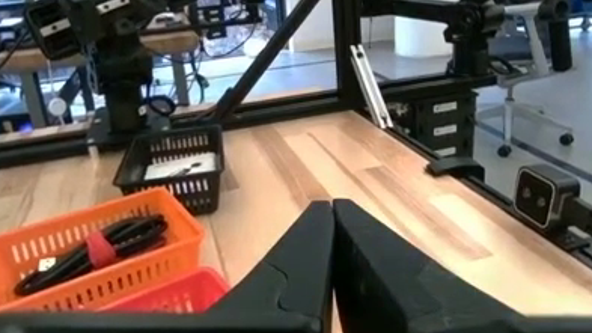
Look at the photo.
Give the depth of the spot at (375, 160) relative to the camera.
646 mm
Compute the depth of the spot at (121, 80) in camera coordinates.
717 mm
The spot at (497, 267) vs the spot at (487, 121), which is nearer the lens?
The spot at (497, 267)
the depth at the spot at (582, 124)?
3020 mm
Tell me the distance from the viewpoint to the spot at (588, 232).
415 mm
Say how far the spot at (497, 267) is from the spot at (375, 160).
259 mm
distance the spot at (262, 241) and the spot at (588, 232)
286 mm
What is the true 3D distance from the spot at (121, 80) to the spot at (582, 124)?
3080 mm
